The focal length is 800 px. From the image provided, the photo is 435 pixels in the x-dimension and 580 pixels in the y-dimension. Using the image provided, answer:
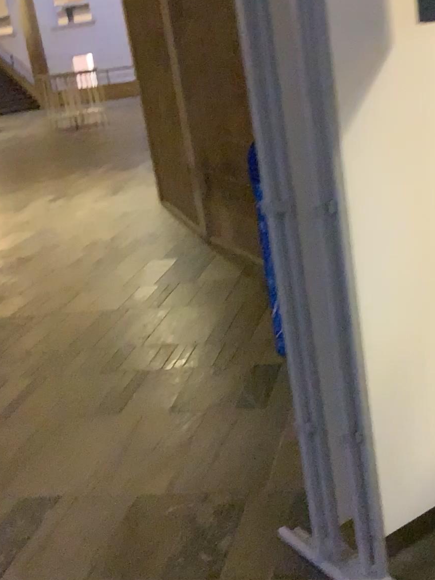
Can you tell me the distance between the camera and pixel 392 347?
198cm

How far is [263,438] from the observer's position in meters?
2.98

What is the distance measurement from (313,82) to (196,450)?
5.31ft

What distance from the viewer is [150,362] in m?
3.84

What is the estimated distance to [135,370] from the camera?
3784mm

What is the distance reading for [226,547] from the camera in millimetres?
2382

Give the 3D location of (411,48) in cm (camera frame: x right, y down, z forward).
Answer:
(45, -56, 184)

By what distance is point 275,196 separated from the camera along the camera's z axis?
6.20 feet

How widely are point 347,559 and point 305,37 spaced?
1.36 metres

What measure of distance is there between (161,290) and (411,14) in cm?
308

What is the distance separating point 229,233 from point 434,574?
3.05m

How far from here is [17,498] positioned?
2.85 metres

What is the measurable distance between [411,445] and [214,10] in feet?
11.0

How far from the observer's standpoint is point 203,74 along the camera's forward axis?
4.99 meters

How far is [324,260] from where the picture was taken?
6.27 ft

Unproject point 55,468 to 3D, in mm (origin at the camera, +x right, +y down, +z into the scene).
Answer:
(-602, 666, 3019)

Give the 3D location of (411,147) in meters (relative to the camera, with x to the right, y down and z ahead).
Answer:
(0.46, -0.34, 1.89)

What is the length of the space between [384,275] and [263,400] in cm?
148
